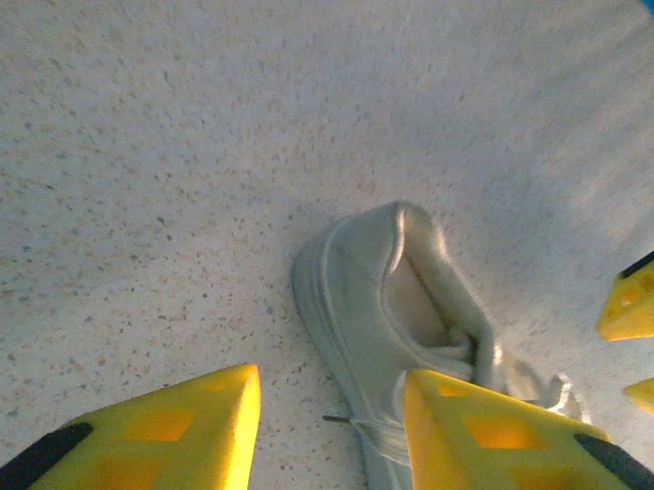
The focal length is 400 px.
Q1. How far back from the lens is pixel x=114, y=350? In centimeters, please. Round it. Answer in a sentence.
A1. I'd estimate 21 cm.

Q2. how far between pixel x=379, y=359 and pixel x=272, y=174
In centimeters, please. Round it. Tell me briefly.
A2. Somewhere around 14 cm.

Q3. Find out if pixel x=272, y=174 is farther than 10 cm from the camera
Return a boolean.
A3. True

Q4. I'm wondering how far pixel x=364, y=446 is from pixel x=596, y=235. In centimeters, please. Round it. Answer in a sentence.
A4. It's about 29 cm.

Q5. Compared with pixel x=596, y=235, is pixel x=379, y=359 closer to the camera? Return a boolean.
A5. True

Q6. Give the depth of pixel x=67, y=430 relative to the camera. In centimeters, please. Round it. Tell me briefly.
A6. Estimated at 6 cm.

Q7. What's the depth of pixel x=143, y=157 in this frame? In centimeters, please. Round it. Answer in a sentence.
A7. It's about 24 cm away.

